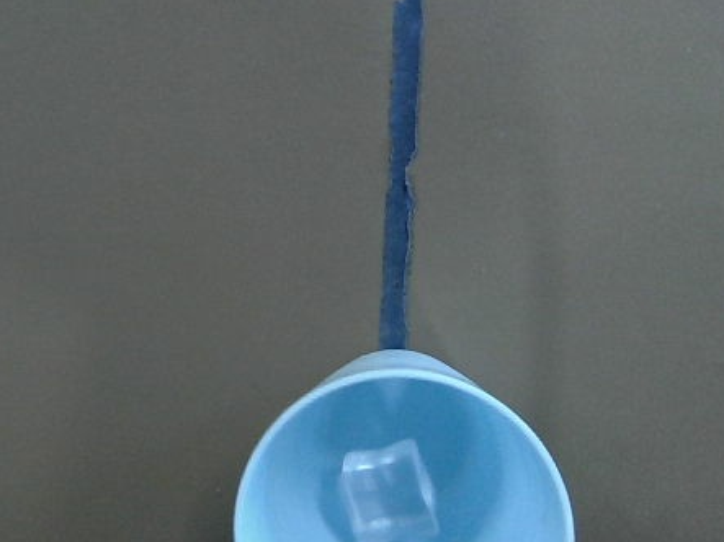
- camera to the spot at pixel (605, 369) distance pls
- 25.6 cm
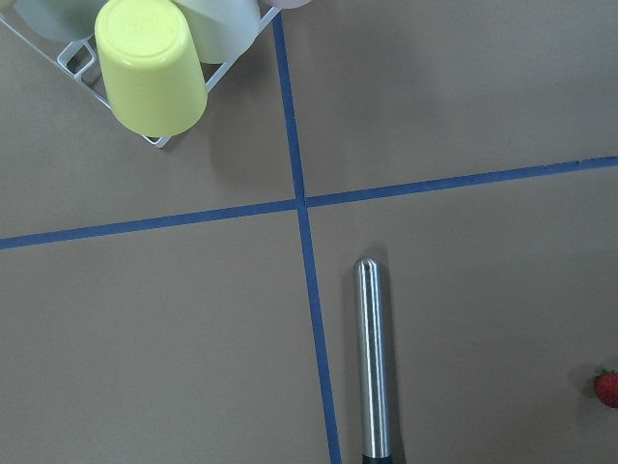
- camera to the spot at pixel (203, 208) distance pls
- 43.2 cm
